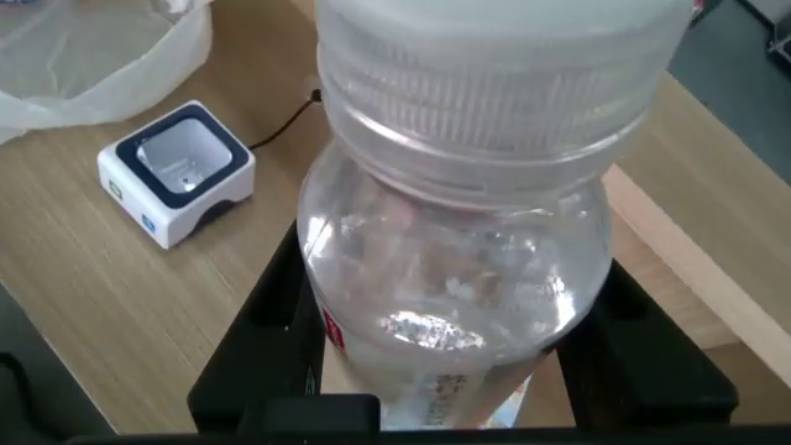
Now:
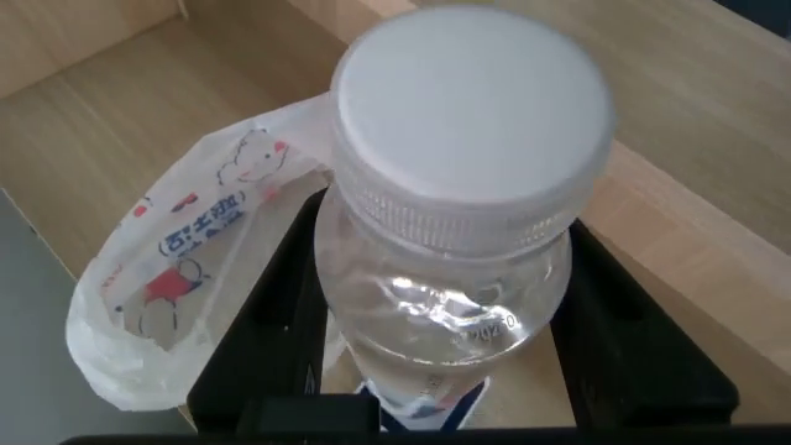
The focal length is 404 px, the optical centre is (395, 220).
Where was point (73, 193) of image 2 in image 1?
out of view
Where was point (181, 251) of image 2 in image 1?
out of view
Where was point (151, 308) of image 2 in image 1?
out of view
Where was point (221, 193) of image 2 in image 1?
out of view
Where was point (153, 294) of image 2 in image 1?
out of view
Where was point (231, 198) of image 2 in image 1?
out of view
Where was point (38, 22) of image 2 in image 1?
out of view
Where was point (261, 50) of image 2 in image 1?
out of view
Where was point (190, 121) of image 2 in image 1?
out of view
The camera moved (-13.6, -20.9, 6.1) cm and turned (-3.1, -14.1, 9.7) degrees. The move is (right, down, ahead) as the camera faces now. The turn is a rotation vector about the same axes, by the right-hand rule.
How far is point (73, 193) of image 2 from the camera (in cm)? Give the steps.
Match in image 1: out of view, so can't triangulate
Estimated depth ≈ 46.0 cm
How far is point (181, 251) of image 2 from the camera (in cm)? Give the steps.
Match in image 1: out of view, so can't triangulate
Estimated depth ≈ 40.8 cm
